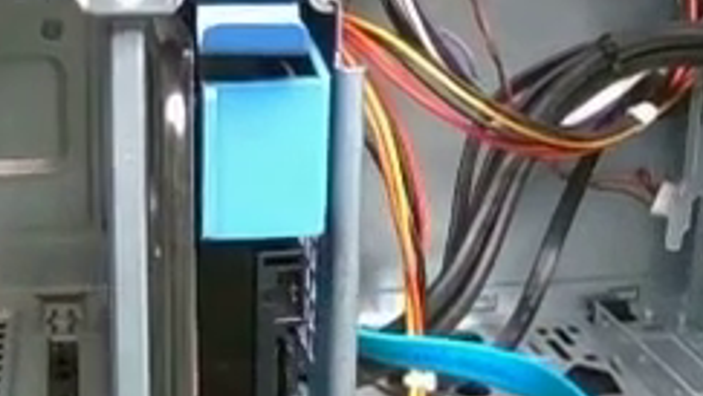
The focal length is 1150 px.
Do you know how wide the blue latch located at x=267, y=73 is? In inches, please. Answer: 0.8 in
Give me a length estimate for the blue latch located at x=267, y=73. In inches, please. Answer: 1.5 in
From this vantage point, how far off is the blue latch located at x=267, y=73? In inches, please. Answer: 7.2 in
